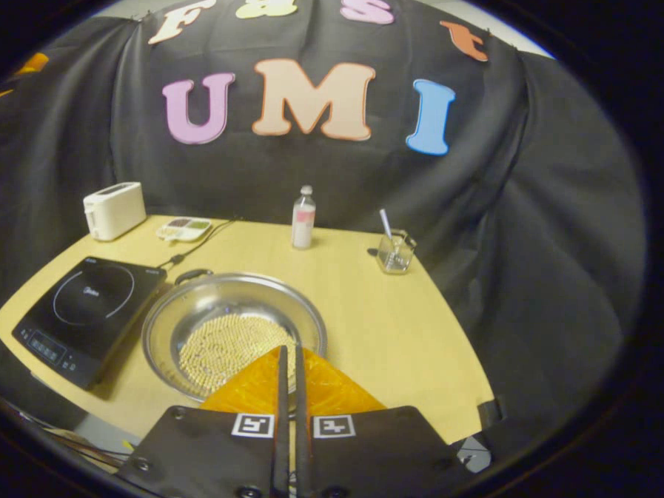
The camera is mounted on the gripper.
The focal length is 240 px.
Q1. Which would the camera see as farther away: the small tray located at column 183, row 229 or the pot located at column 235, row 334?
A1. small tray

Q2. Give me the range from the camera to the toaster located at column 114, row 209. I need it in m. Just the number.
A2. 0.503

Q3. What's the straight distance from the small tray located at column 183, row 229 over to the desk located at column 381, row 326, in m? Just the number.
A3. 0.658

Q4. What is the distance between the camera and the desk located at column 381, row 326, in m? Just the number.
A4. 0.440

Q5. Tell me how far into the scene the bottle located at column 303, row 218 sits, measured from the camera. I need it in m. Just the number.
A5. 0.649

